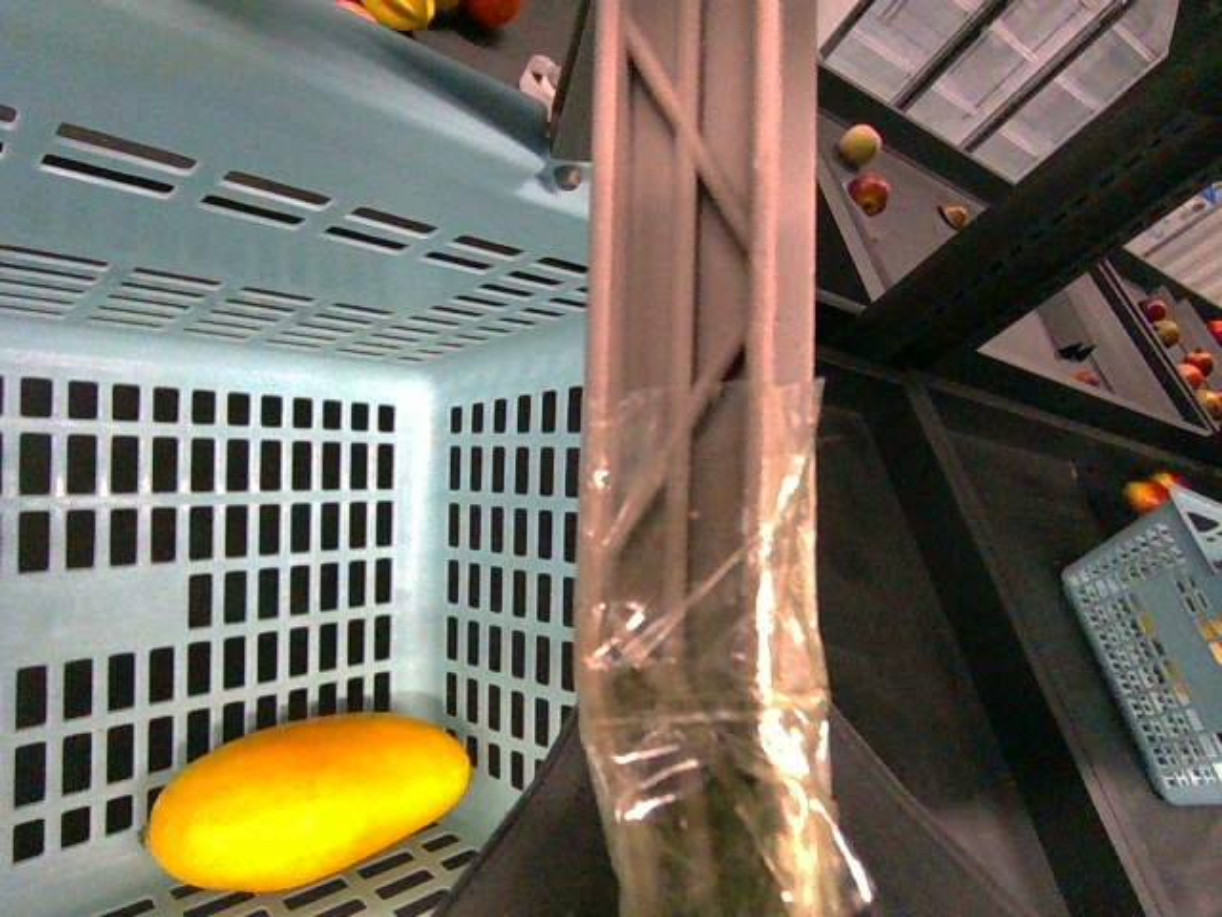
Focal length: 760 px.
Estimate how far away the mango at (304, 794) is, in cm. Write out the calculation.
Actual size ≈ 5.8 cm
Opposite edges: (278, 726), (334, 870)
Size in the image = sqrt((334 - 278)^2 + (870 - 726)^2) = 155 px
Depth = focal length * actual size / size in the image = 760 * 5.8 / 155 = 28.4 cm
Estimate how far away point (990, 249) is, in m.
0.85
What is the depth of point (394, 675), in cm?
34.3
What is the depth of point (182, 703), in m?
0.29
